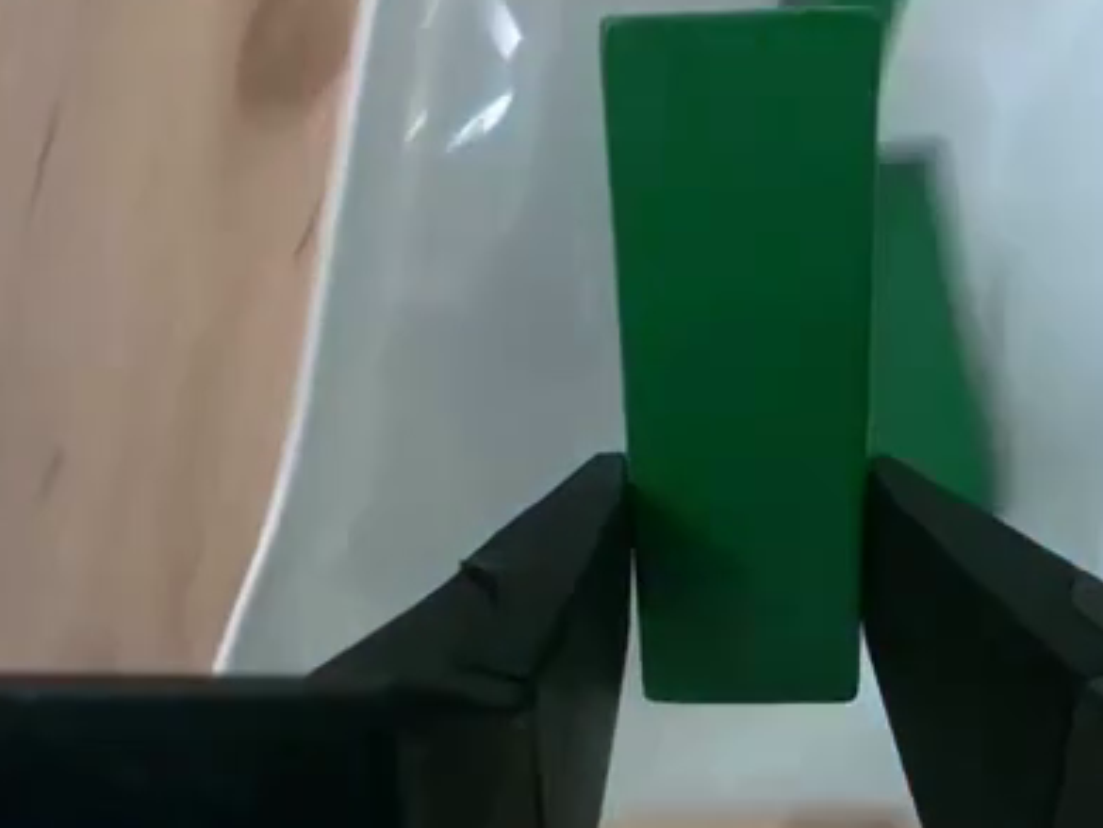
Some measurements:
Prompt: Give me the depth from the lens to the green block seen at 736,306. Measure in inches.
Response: 3.5

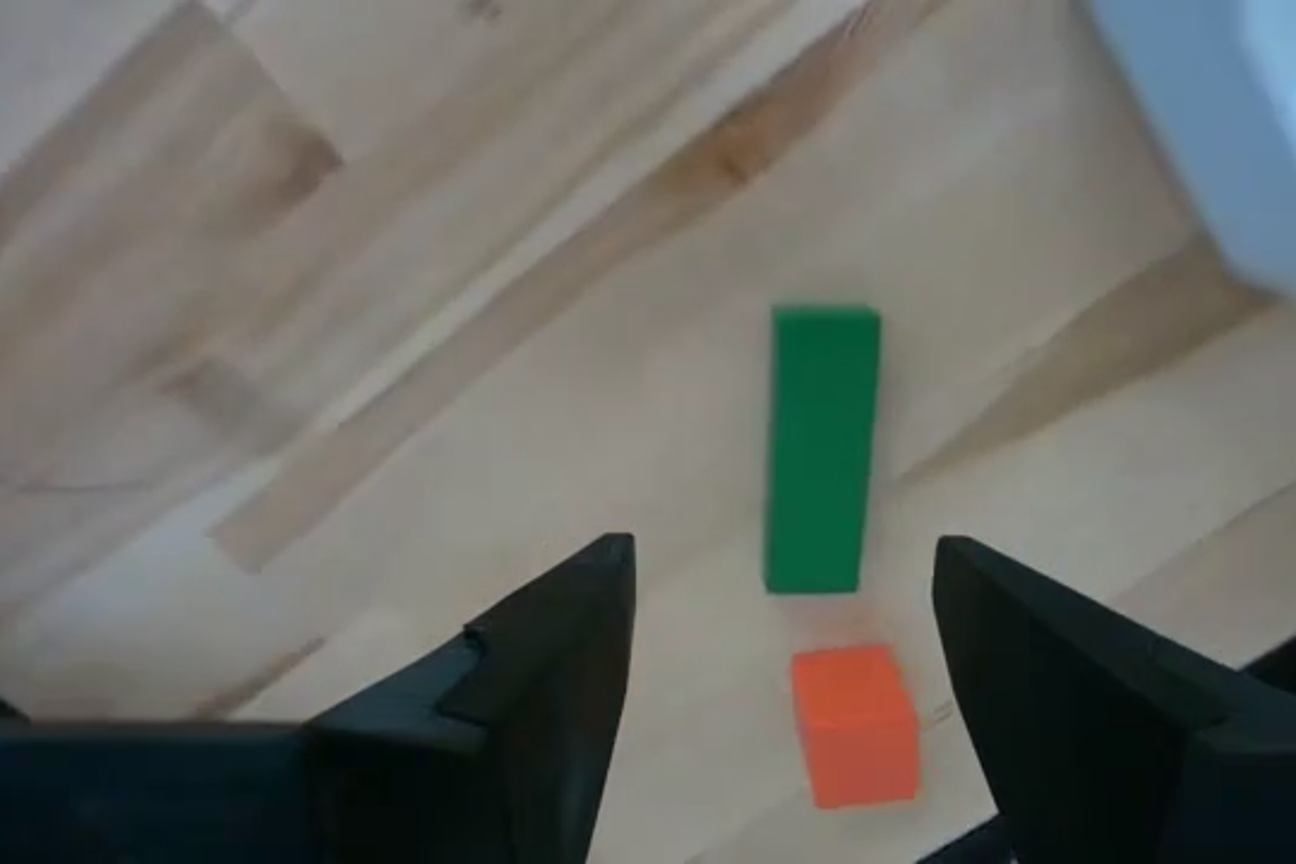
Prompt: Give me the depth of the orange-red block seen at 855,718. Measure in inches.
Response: 8.1

